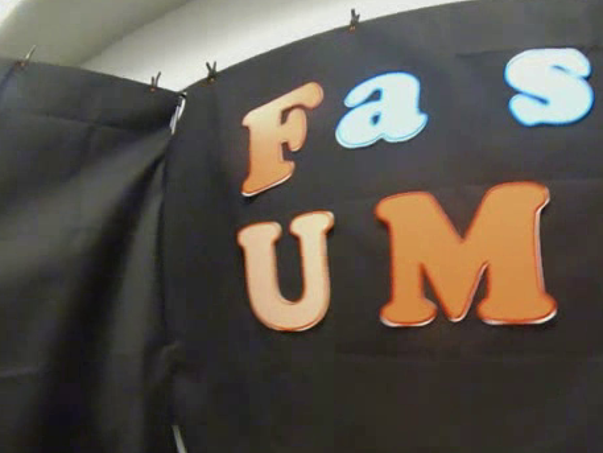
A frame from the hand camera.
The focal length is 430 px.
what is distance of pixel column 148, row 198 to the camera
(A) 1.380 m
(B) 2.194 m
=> (A)
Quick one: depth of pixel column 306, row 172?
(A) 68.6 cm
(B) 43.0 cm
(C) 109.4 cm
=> (C)
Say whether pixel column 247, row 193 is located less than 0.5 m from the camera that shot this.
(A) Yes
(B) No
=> (B)
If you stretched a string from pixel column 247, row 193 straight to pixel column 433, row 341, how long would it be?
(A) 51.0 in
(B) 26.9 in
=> (B)
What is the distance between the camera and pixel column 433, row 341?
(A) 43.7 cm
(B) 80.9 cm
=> (B)
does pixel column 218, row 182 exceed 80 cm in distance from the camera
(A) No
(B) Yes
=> (B)
